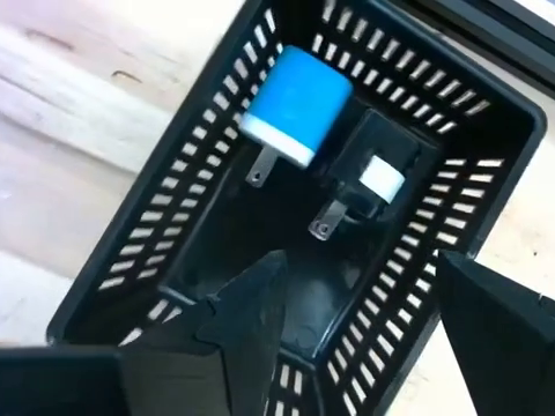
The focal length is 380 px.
The black bin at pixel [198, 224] is located 0.097 metres from the end effector's fingertips.
